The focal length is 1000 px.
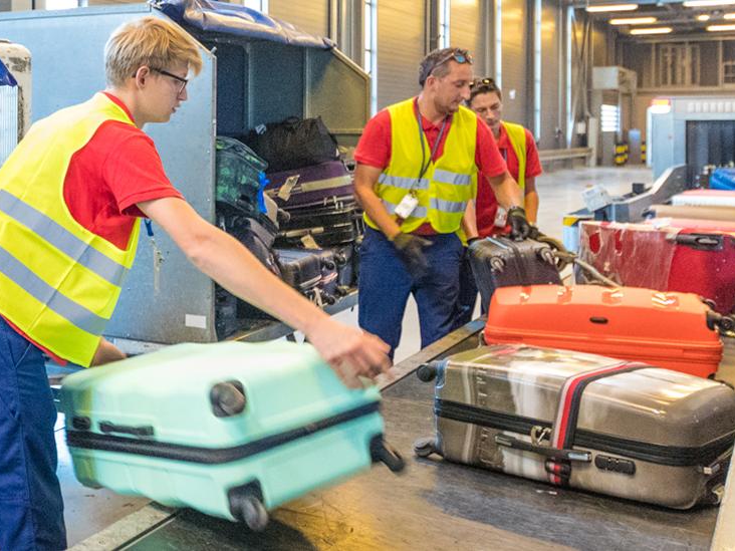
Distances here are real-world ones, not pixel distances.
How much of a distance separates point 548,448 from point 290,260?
2882 mm

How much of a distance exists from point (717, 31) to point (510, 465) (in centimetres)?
3385

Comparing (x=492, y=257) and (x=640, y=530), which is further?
(x=492, y=257)

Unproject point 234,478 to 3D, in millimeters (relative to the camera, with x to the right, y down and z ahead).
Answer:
(-232, 354, 1741)

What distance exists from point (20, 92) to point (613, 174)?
23361mm

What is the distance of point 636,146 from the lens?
3289 cm

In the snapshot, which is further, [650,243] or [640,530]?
[650,243]

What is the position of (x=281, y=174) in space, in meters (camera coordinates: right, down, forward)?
(-0.48, -0.56, 5.54)

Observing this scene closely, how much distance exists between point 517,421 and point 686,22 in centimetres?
3157

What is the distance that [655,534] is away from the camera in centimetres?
204

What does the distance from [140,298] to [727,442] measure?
2678 millimetres

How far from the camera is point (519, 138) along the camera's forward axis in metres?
4.91

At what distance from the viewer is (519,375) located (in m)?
2.33

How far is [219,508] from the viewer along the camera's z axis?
5.77ft

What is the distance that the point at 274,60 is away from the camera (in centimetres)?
630

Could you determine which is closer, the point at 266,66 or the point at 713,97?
the point at 266,66

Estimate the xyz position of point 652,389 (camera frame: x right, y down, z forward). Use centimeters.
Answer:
(63, 25, 223)

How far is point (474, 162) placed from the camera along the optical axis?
426 centimetres

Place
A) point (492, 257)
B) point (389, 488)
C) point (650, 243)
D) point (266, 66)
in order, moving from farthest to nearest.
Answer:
point (266, 66) → point (650, 243) → point (492, 257) → point (389, 488)

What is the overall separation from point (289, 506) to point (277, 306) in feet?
1.92

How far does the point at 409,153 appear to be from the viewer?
4132mm

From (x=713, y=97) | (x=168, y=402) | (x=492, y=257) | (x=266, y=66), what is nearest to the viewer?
(x=168, y=402)

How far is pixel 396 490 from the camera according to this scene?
2.28 metres
